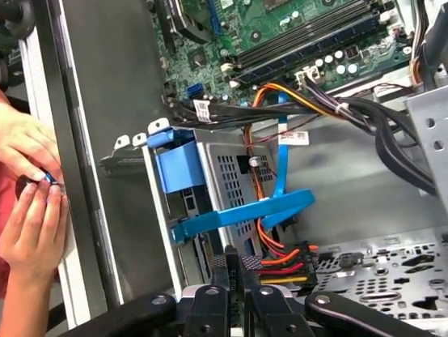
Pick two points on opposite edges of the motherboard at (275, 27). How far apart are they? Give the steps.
True span ~ 27.1 cm
Opposite edges: (154, 27), (403, 27)
Span in pixels = 403 - 154 = 249 px
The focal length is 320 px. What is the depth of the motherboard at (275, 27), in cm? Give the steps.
Distance = focal length * true span / span in pixels = 320 * 27.1 / 249 = 34.8 cm
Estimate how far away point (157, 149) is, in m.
0.219
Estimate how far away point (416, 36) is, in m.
0.258
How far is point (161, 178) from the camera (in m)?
0.209
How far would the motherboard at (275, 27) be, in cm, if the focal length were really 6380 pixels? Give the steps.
Distance = focal length * true span / span in pixels = 6380 * 27.1 / 249 = 694.4 cm
